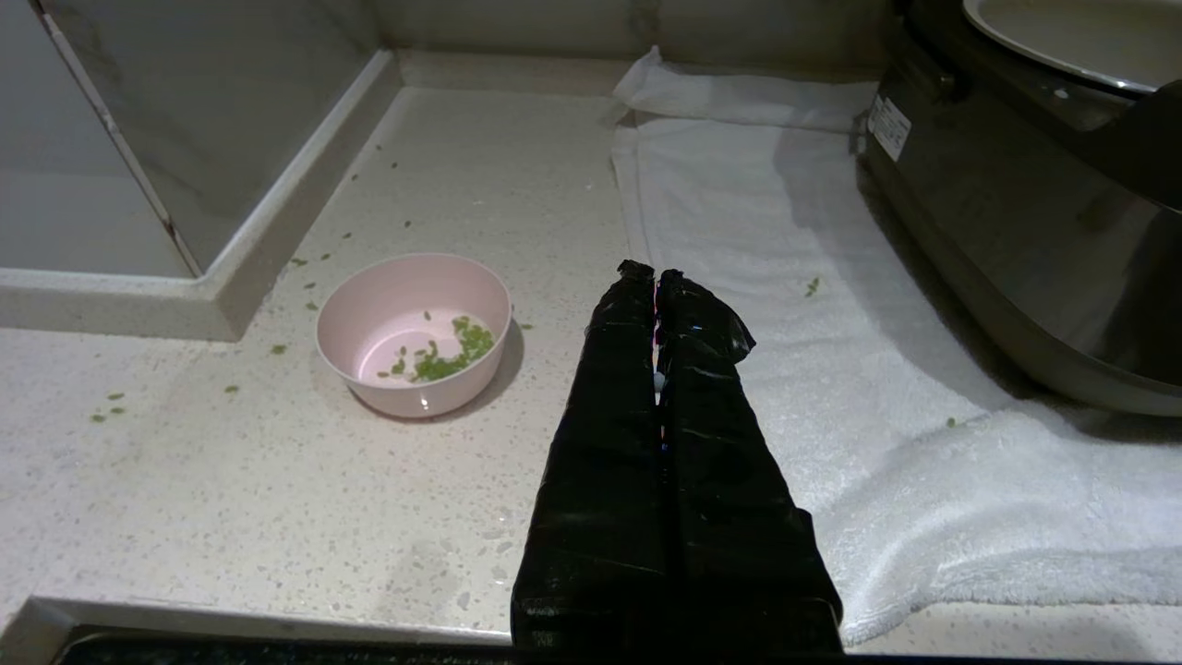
In camera coordinates, the bowl seen at x=404, y=312 has a depth of 42.3 centimeters.
A gripper closing on the bowl seen at x=404, y=312 needs an opening of about 11.9 centimeters.
